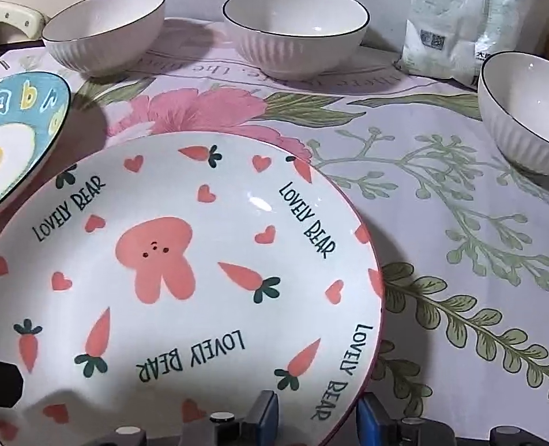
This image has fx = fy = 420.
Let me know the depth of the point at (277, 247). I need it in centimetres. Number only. 22.5
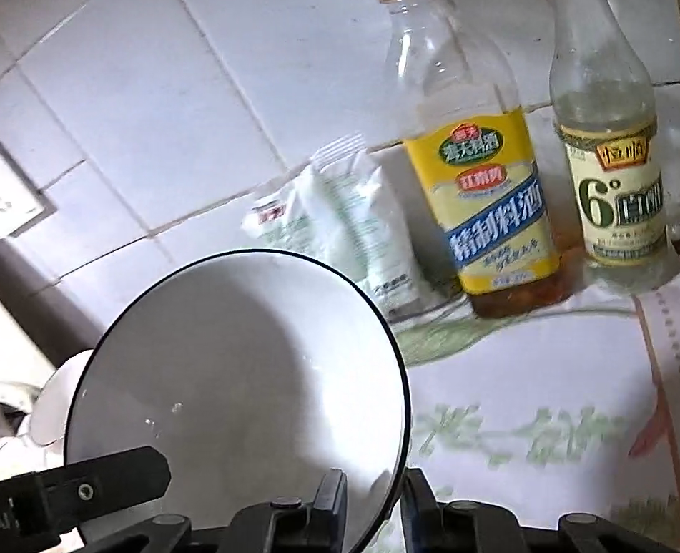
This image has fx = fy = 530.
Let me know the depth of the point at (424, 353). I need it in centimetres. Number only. 39.6
